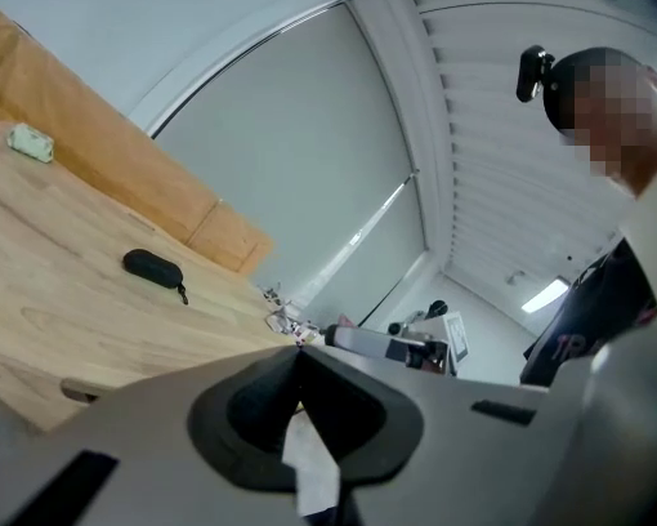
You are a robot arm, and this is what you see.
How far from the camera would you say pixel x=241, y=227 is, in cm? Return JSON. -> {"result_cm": 88.1}
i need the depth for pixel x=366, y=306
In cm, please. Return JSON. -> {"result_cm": 292.5}
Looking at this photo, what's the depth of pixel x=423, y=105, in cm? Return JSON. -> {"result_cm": 136.4}
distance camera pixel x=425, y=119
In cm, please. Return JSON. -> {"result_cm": 148.9}
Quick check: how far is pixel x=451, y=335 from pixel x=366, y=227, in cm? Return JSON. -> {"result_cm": 181.7}
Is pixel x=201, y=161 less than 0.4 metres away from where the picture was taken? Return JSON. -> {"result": false}
